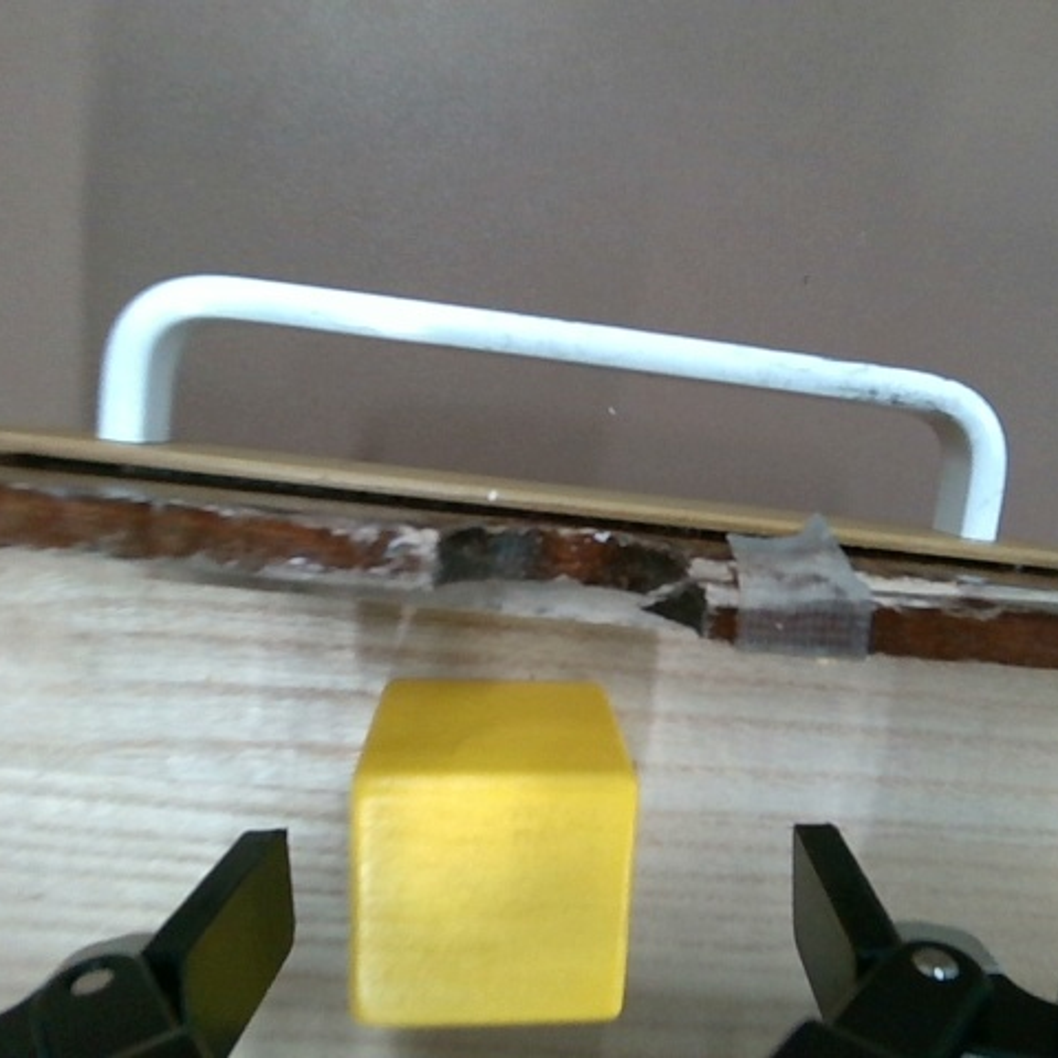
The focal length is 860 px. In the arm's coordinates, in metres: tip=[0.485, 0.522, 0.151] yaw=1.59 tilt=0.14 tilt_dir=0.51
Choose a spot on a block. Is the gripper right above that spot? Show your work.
Block: pixel (492, 878)
Spot straight below the gripper: (542, 842)
Offset right in the image ≈ -0.008 m
Offset up in the image ≈ 0.009 m (as if seen from straight overhead; perspective puts the point's pixel below the landing spot)
Image right, in the arm's axes = (cos(yaw), sin(yaw)) = (cos(1.59), sin(1.59)) = (-0.019, 1.000)
Image up, in the arm's axes = (-sin(yaw), cos(yaw)) = (-1.000, -0.019)
Move = offset right × image right + offset up × image up = -0.008 × (-0.019, 1.000) + 0.009 × (-1.000, -0.019) = (-0.009, -0.008) m
Goal = tip + move = (0.485, 0.522) + (-0.009, -0.008) = (0.476, 0.514) m
Length of the move = √((-0.009)² + (-0.008)²) = 0.012 m
Lined up (within 0.02 m)? 0.012 < 0.02, so yes
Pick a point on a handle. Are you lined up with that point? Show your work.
Handle: pixel (549, 342)
Spot straight below the gripper: (542, 842)
Offset right in the image ≈ 0.005 m
Offset up in the image ≈ 0.093 m
Image right, in the arm's axes = (cos(yaw), sin(yaw)) = (cos(1.59), sin(1.59)) = (-0.019, 1.000)
Image up, in the arm's axes = (-sin(yaw), cos(yaw)) = (-1.000, -0.019)
Move = offset right × image right + offset up × image up = 0.005 × (-0.019, 1.000) + 0.093 × (-1.000, -0.019) = (-0.093, 0.003) m
Goal = tip + move = (0.485, 0.522) + (-0.093, 0.003) = (0.392, 0.525) m
Length of the move = √((-0.093)² + 0.003²) = 0.093 m
Lined up (within 0.02 m)? 0.093 ≥ 0.02, so no
